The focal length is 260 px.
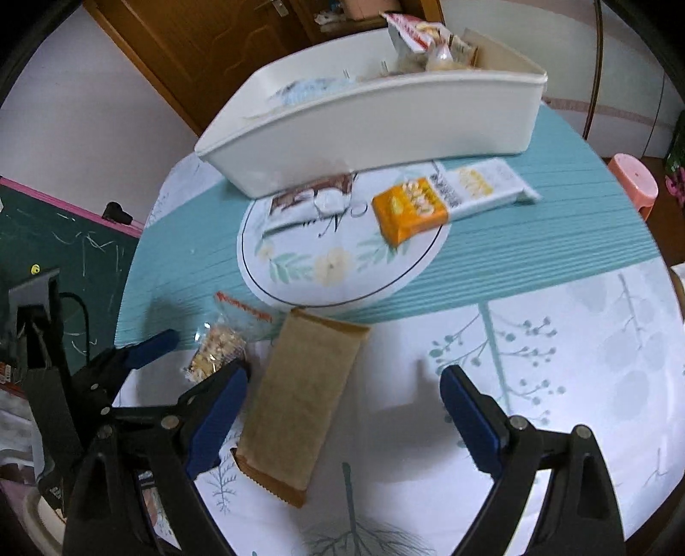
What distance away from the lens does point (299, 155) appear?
0.197m

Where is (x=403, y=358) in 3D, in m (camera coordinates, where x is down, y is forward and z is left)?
(0.038, 0.150, -0.036)

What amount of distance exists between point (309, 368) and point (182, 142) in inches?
61.57

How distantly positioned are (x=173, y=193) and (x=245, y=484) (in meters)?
0.452

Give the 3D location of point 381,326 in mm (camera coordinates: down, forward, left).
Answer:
(21, 162, -24)

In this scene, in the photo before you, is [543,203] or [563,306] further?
[543,203]

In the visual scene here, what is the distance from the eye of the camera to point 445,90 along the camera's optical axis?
0.128 meters

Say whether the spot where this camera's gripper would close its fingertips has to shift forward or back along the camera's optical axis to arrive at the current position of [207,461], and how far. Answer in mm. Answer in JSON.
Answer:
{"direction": "back", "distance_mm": 64}

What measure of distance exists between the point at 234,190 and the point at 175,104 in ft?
4.698

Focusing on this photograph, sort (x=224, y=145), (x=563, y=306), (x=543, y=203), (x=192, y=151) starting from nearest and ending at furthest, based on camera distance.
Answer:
(x=563, y=306) < (x=543, y=203) < (x=224, y=145) < (x=192, y=151)

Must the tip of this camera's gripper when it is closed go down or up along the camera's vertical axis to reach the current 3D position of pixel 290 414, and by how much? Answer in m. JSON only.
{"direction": "down", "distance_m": 0.037}

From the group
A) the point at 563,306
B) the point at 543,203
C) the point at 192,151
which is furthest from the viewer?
the point at 192,151

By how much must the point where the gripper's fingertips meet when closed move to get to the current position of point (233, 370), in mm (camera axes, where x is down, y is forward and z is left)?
(-4, -28, 48)

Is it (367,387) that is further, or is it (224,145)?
(224,145)

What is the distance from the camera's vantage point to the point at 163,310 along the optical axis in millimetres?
248

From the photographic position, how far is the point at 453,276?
15.8 centimetres

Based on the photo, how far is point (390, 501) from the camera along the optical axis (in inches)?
4.60

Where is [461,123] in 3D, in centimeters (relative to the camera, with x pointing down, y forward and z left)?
(-13.1, 15.4, -9.0)

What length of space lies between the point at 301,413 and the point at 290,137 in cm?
20.0

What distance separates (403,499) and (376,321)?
0.115 meters

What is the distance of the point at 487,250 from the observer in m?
0.156

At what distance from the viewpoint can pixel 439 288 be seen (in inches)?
6.23

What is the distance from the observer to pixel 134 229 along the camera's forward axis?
21.40 inches

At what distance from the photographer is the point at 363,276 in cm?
18.0

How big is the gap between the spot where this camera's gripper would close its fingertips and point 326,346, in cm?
2.9

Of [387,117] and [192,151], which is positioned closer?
[387,117]

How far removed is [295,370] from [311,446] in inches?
1.92
